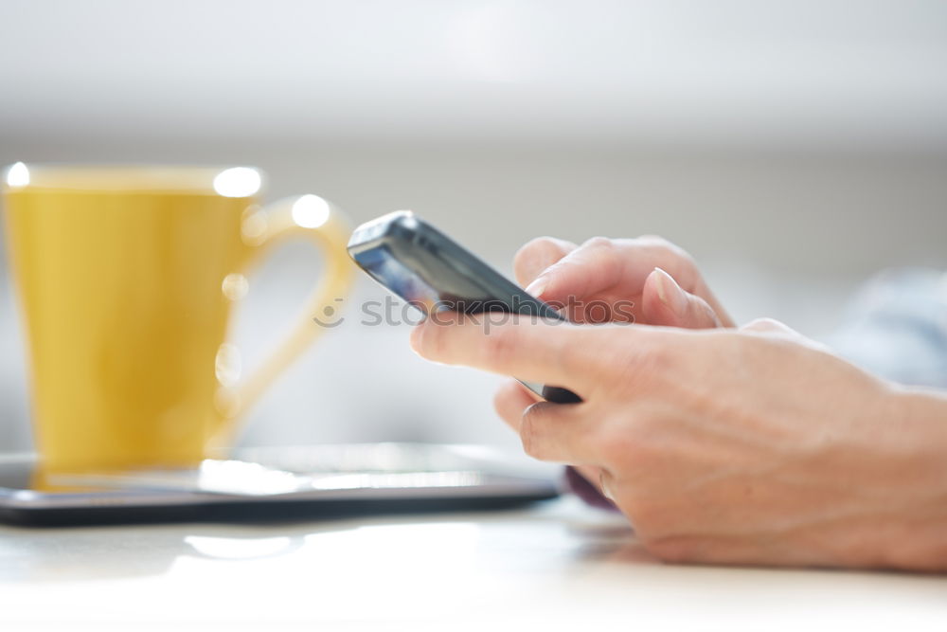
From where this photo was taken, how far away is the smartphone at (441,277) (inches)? 20 inches
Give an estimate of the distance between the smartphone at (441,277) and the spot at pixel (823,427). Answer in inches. 6 inches
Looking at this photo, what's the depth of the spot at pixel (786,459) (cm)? 52 centimeters
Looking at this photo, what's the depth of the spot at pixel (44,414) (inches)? 29 inches
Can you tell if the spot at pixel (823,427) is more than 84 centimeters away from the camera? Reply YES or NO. NO
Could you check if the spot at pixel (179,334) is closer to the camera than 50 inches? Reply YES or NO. YES
